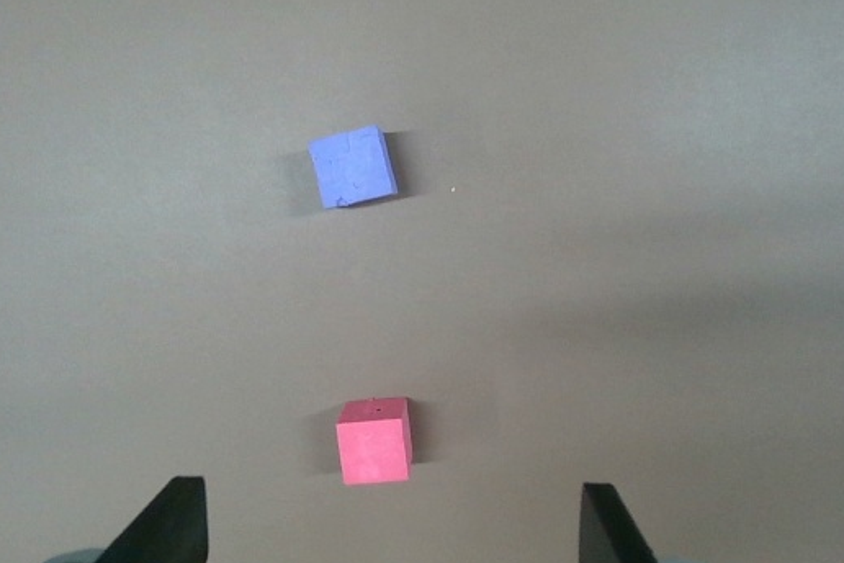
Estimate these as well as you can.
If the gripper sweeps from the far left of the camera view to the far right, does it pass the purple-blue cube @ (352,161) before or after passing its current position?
before
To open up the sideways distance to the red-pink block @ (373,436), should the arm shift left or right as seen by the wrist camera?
right
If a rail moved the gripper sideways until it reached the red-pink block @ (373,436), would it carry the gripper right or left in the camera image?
left
